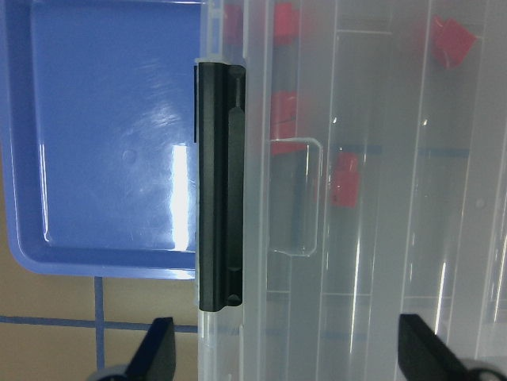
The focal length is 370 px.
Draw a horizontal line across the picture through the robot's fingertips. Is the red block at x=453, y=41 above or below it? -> above
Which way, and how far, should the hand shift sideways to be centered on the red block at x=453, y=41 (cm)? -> 19.2 centimeters to the right
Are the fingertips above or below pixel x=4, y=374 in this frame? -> above
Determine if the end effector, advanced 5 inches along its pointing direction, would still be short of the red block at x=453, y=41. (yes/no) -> yes
